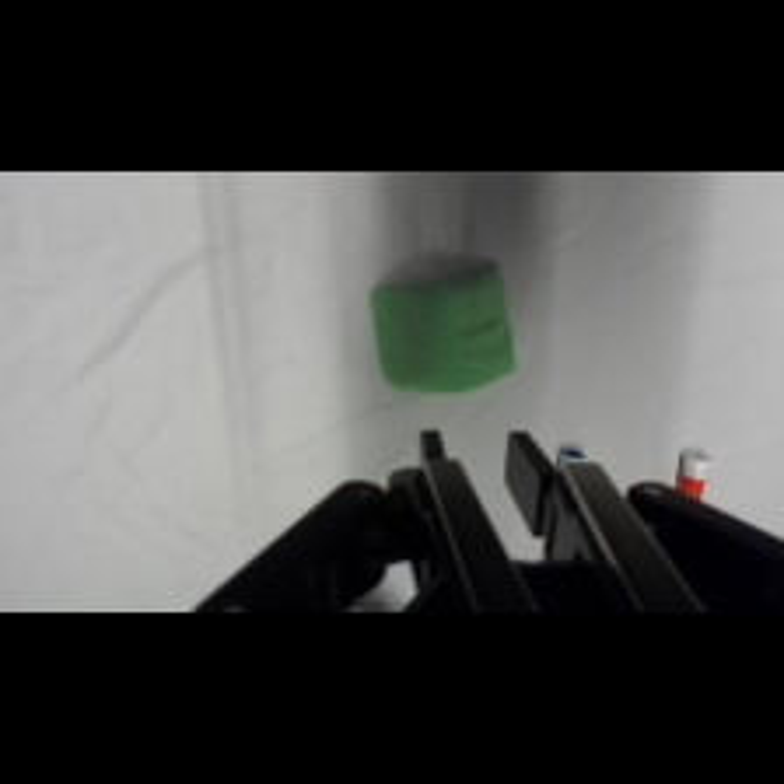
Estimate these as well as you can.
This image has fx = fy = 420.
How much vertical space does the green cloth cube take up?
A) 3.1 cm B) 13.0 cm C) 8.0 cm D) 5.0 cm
A
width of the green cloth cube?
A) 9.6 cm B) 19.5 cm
A
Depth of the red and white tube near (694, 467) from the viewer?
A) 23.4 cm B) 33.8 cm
B
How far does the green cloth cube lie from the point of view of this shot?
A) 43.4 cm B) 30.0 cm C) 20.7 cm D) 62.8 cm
B
